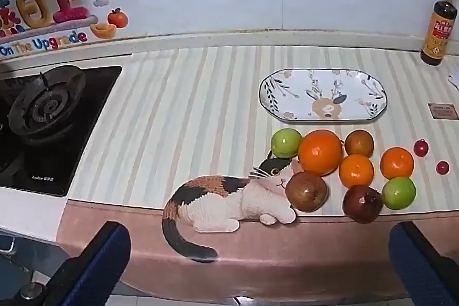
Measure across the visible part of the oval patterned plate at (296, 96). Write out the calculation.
Real size ~ 27.7 cm
Edge pixels: (259, 95), (386, 95)
Size in the image = 386 - 259 = 127 px
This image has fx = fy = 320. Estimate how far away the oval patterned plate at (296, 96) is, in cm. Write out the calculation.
Distance from the camera = focal length * real size / size in the image = 320 * 27.7 / 127 = 69.8 cm
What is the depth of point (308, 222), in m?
0.498
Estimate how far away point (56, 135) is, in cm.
64.0
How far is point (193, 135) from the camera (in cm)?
63.0
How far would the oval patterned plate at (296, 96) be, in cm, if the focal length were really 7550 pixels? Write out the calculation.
Distance from the camera = focal length * real size / size in the image = 7550 * 27.7 / 127 = 1646.7 cm
